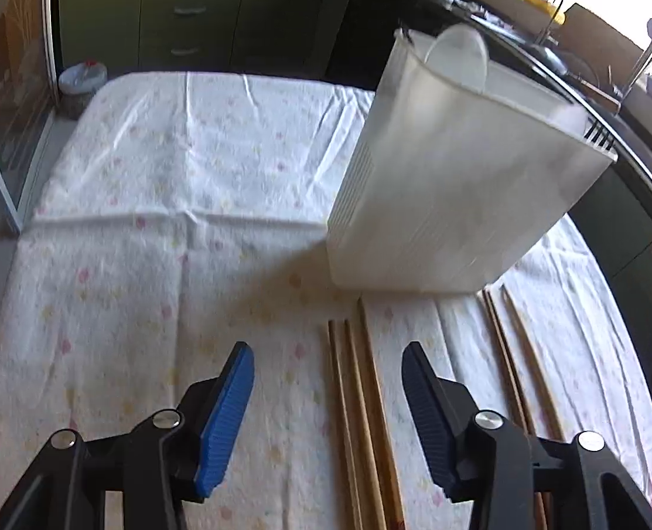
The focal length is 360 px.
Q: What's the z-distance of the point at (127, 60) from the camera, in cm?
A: 134 centimetres
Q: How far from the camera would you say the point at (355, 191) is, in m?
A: 0.20 metres
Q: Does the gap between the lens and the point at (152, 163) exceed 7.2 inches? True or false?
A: true
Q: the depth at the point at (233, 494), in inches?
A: 6 inches
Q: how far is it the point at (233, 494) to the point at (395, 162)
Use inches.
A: 7 inches
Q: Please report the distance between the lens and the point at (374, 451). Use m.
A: 0.19 metres
